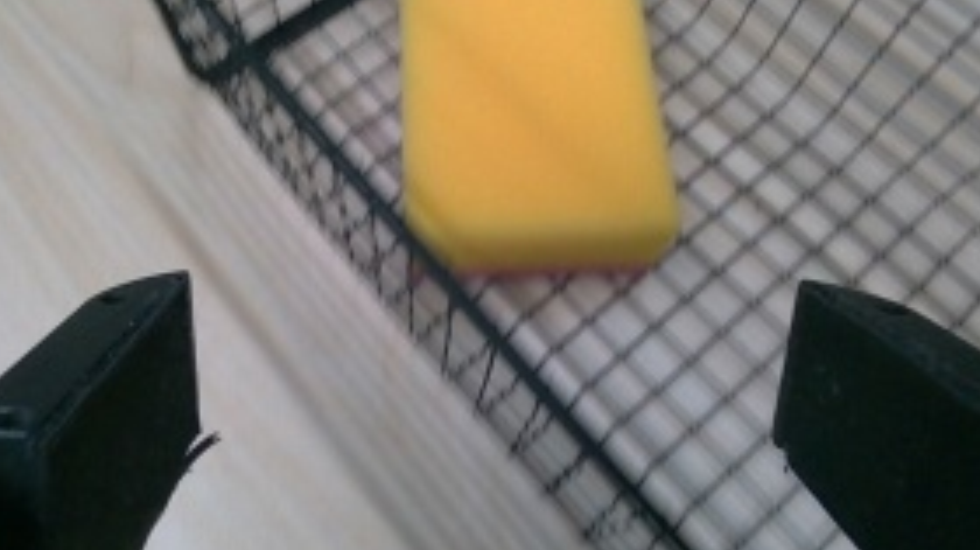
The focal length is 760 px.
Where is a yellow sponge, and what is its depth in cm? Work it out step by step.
Position in the image: (530, 85)
Endpoints: (404, 94), (656, 87)
Size in pixels = √((656 - 404)² + (94 - 87)²) = 252 px
True size ≈ 6.8 cm
Distance from the camera = focal length × true size / size in pixels = 760 × 6.8 / 252 = 20.5 cm
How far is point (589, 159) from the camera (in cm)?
19.4
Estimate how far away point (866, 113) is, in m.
0.23
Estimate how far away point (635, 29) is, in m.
0.21
